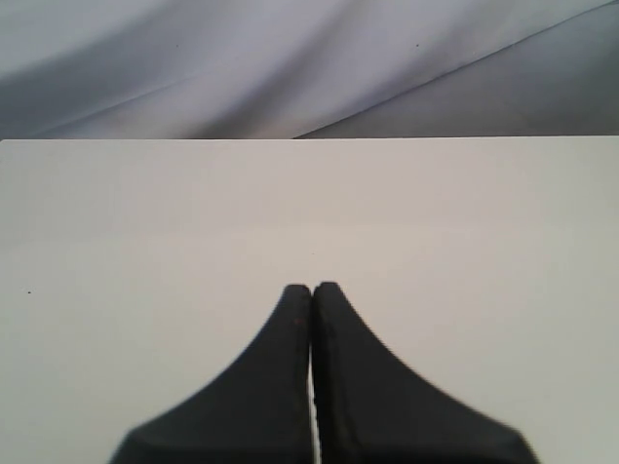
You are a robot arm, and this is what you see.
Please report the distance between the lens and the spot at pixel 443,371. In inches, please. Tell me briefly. Somewhere near 13.3 inches.
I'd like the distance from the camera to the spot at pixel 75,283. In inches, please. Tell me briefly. Looks like 16.7 inches.
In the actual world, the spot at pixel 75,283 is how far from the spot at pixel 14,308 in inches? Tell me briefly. Best guess: 1.9 inches.
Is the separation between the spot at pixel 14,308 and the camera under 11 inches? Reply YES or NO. NO
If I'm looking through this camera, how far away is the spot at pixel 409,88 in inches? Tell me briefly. Approximately 35.3 inches.
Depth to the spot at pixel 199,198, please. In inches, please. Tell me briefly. Maybe 21.4 inches.
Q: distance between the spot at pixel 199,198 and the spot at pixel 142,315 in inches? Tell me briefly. Straight line: 7.4 inches.
